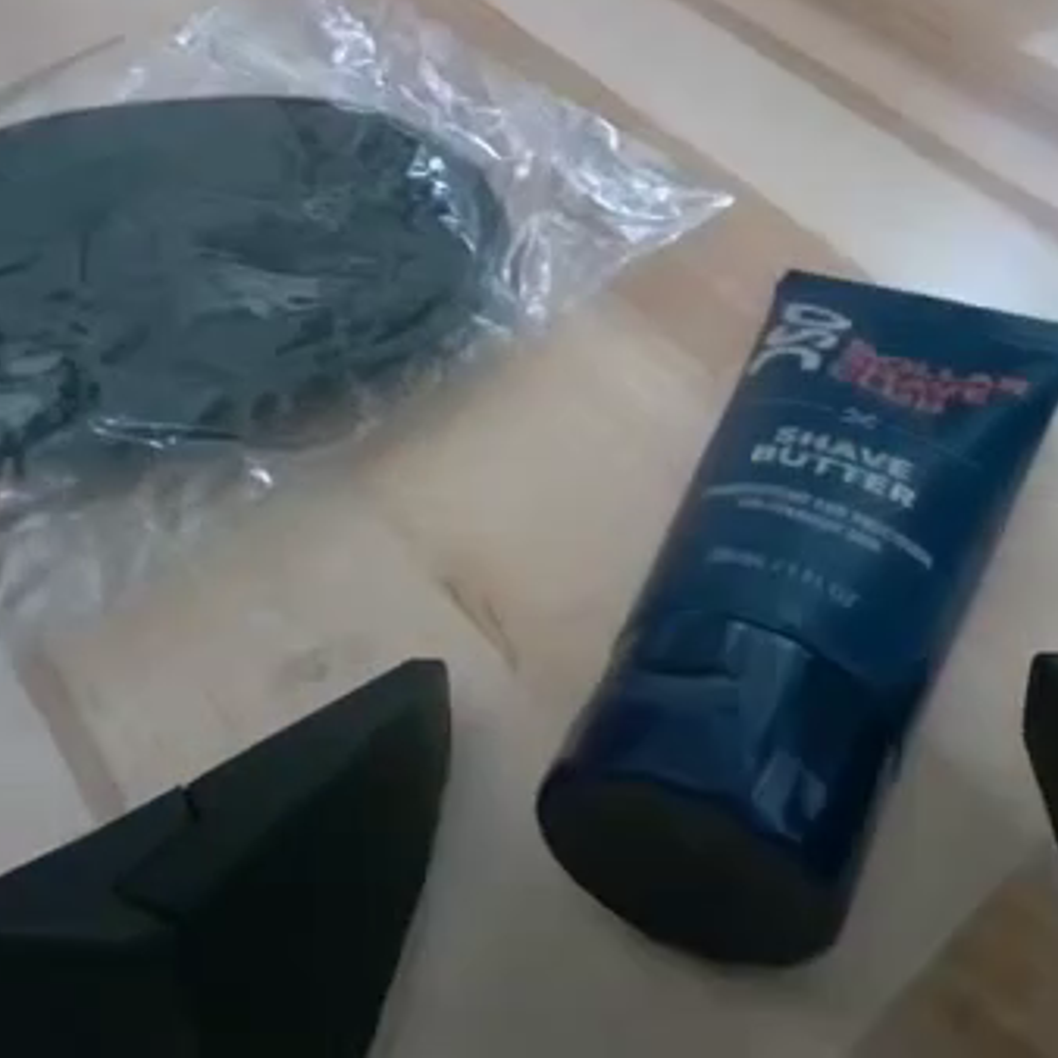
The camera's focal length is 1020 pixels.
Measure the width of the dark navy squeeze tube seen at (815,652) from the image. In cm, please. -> Approx. 3.2 cm.
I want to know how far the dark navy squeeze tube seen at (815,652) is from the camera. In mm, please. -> Approx. 96 mm.
